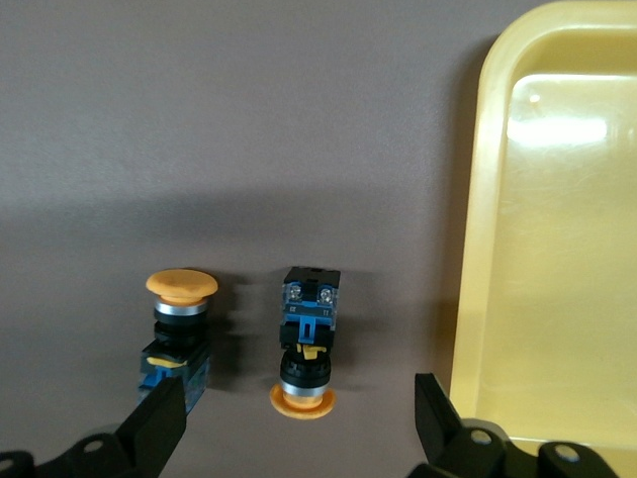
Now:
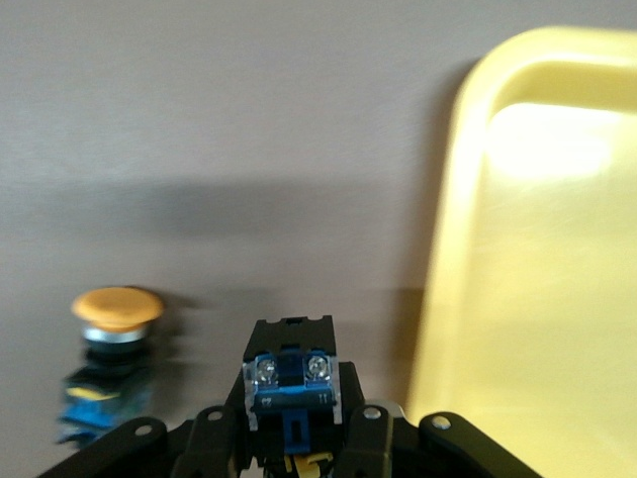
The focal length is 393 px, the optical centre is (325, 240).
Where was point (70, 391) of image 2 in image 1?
[146, 360]
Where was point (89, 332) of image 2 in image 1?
[160, 307]
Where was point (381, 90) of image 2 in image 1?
[406, 72]
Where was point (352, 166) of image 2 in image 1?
[383, 144]
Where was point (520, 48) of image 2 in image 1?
[533, 22]
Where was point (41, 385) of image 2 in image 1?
[112, 363]
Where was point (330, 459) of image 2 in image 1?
moved
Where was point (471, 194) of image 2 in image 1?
[496, 158]
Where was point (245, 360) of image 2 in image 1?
moved
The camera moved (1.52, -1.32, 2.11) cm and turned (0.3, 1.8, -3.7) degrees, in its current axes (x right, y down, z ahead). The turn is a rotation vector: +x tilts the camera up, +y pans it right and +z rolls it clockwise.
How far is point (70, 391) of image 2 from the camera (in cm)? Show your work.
In image 1: (146, 360)
Lens distortion: small
Corrected for the turn = (146, 360) rotated by (-0.3, -1.8, 3.7) degrees = (123, 352)
Disparity in x = 123 - 70 = 53 px
Pixels from centre = 123 - 325 = -202 px
Depth = (focal length * move right - pixels from centre * move ahead) / disparity = (393 * 1.52 - (-202) * 2.11) / 53 = (597.36 - (-426.22)) / 53 = 1023.58 / 53 = 19.3 cm
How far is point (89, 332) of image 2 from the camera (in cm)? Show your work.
In image 1: (160, 307)
Lens distortion: small
Corrected for the turn = (160, 307) rotated by (-0.3, -1.8, 3.7) degrees = (141, 299)
Disparity in x = 141 - 89 = 52 px
Pixels from centre = 141 - 325 = -184 px
Depth = (focal length * move right - pixels from centre * move ahead) / disparity = (393 * 1.52 - (-184) * 2.11) / 52 = (597.36 - (-388.24)) / 52 = 985.6 / 52 = 19.0 cm
